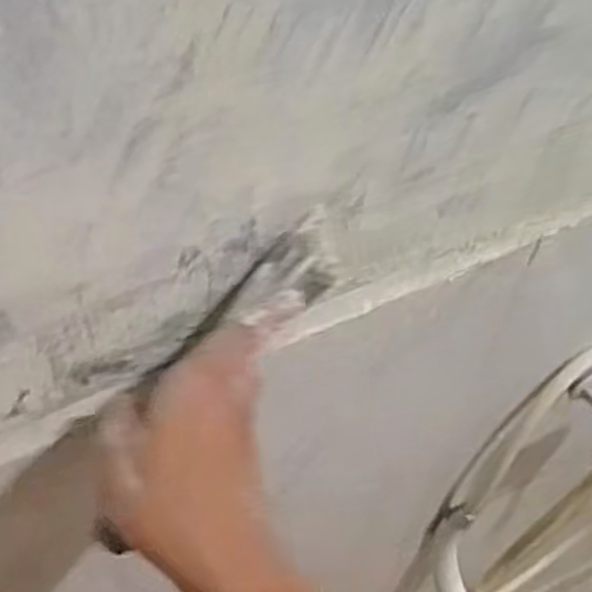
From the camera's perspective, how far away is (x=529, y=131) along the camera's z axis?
501 millimetres

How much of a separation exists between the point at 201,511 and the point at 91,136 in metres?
0.161

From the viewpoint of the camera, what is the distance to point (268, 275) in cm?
44.4

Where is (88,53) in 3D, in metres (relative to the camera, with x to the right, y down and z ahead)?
(-0.075, -0.088, 0.302)

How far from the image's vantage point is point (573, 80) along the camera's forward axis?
489 millimetres

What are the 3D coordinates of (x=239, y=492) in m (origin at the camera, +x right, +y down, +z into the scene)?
(-0.026, 0.086, 0.373)

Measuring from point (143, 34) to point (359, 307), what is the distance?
9.87 inches

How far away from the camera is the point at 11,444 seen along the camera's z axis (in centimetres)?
42.7

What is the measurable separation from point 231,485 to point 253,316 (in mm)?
95

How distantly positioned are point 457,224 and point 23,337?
10.58 inches

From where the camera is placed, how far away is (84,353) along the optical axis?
422 millimetres

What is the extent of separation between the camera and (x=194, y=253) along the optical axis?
416mm

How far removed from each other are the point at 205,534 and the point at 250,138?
0.565 feet

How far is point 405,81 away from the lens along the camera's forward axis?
0.413m

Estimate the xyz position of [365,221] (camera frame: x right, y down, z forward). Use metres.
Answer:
(0.035, -0.040, 0.472)

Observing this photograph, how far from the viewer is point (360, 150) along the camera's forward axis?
432mm

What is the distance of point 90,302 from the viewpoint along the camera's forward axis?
0.398 m
